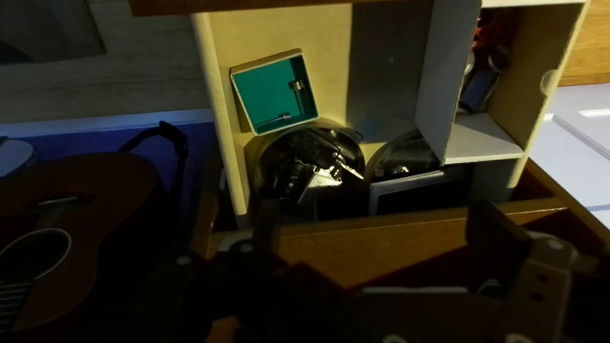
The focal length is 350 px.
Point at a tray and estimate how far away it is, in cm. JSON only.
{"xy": [269, 93], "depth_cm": 35.0}
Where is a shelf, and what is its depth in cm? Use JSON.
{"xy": [343, 252], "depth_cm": 33.7}
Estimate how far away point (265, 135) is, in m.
0.38
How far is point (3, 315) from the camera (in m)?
0.54
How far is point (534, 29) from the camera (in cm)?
31.3
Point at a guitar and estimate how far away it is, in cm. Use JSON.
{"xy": [118, 205], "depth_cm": 70.8}
